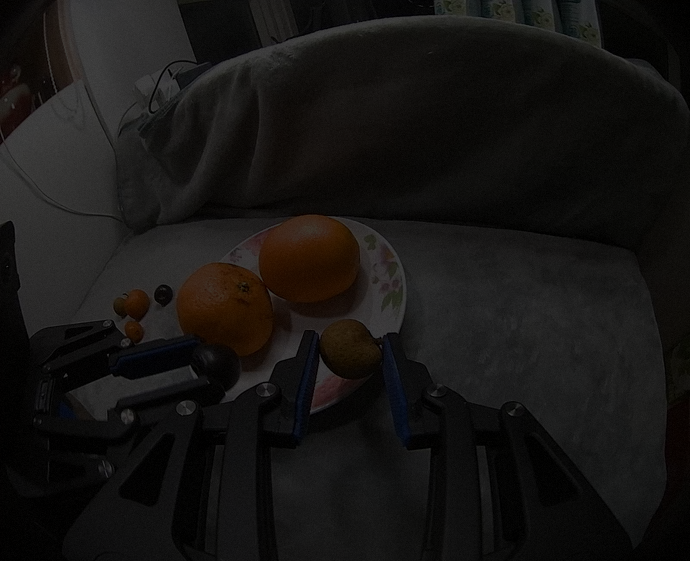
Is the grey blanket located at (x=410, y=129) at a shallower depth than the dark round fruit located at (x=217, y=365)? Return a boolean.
false
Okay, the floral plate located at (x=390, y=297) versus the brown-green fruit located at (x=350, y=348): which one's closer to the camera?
The brown-green fruit sits closer.
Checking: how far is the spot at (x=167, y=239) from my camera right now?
Close to 35.5cm.
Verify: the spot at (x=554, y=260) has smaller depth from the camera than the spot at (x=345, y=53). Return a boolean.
false
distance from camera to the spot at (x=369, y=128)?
It's about 19.8cm away.
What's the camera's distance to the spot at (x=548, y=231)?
I'd estimate 20.2cm.
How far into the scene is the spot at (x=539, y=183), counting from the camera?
Depth: 17.6cm.
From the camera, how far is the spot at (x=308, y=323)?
About 19.8cm.
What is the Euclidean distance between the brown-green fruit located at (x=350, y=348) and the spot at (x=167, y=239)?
My estimate is 38.9cm.
